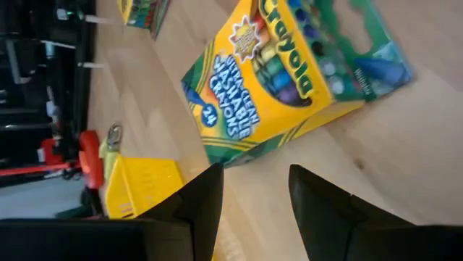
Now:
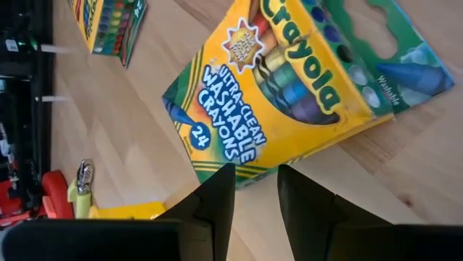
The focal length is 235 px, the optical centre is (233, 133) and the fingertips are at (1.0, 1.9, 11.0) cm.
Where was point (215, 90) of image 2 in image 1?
[223, 76]
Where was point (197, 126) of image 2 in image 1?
[207, 107]
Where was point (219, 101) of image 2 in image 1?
[225, 86]
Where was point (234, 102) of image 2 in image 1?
[236, 87]
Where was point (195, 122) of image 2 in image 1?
[206, 103]
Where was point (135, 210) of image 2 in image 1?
[153, 164]
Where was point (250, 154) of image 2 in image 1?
[247, 131]
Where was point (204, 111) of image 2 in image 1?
[213, 94]
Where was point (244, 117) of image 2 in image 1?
[244, 100]
